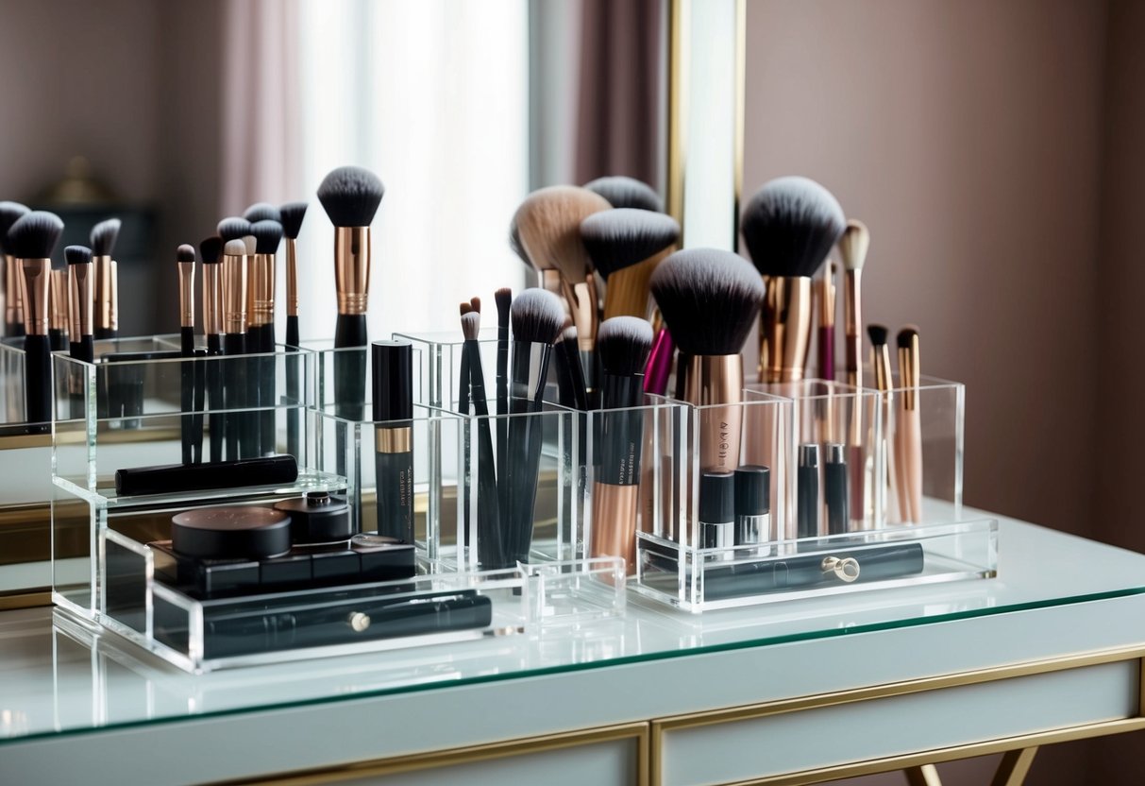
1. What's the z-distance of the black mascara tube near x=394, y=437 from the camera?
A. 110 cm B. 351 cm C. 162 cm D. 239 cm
A
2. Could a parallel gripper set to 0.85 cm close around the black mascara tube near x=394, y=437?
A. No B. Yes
A
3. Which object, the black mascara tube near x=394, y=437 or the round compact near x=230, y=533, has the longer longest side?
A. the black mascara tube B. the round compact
A
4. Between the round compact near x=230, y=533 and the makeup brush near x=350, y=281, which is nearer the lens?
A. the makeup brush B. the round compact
B
